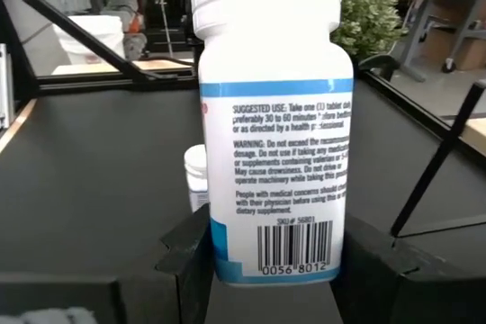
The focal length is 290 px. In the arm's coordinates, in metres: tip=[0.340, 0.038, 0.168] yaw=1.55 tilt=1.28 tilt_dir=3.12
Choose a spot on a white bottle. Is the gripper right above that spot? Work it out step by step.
White bottle: pixel (276, 73)
Going straight down, the gripper lands at: (265, 212)
Error right in the image ~ -0.001 m
Error up in the image ~ -0.009 m, after correcting for the viewing angle (in raw pixels, the point is above the landing spot)
Image right, in the arm's axes = (cos(yaw), sin(yaw)) = (cos(1.55), sin(1.55)) = (0.021, 1.000)
Image up, in the arm's axes = (-sin(yaw), cos(yaw)) = (-1.000, 0.021)
Move = error right * image right + error up * image up = -0.001 * (0.021, 1.000) + (-0.009) * (-1.000, 0.021) = (0.009, -0.001) m
Target = tip + move = (0.340, 0.038) + (0.009, -0.001) = (0.349, 0.037) m
Length of the move = sqrt(0.009**2 + (-0.001)**2) = 0.009 m
Lined up (within 0.02 m)? 0.009 < 0.02, so yes
